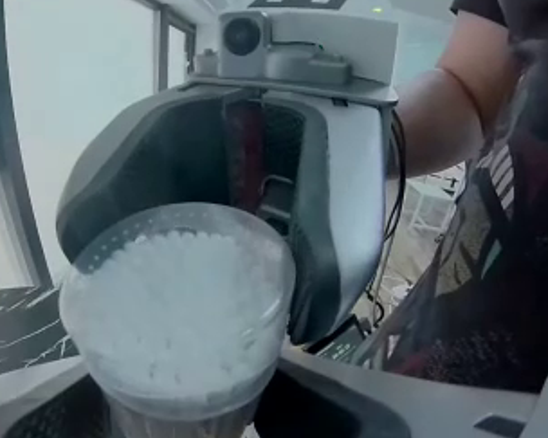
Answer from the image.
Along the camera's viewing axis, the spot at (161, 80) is 1987 mm out.
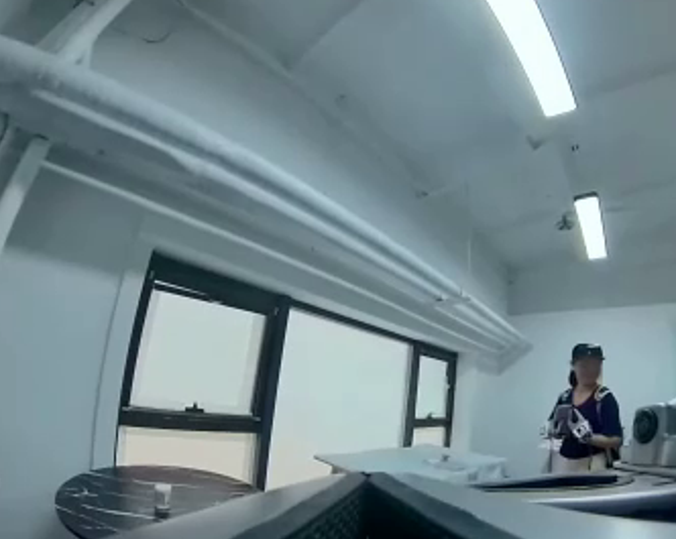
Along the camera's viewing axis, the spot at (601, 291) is 3191 mm out.
